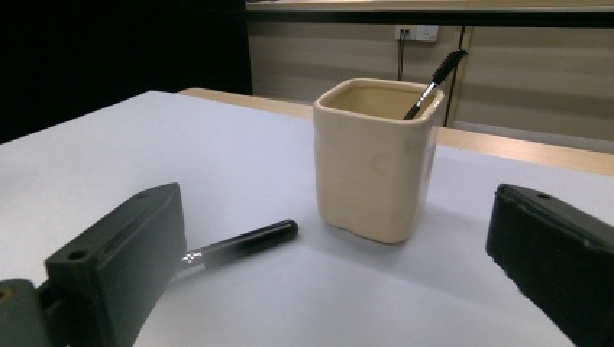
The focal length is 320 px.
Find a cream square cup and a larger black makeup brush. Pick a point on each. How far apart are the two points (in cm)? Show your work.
Cream square cup: at (374, 166), depth ~ 21.2 cm
Larger black makeup brush: at (242, 245), depth ~ 24.4 cm
Offset in the image plane ~ 11.2 cm
Depth offset = 24.4 - 21.2 = 3.2 cm
Distance = sqrt(offset in the image plane**2 + depth offset**2) = sqrt(11.2**2 + 3.2**2) = 11.6 cm
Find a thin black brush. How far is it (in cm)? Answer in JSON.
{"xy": [435, 83], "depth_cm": 23.4}
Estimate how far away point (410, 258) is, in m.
0.24
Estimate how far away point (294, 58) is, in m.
1.67
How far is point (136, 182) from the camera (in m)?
0.35
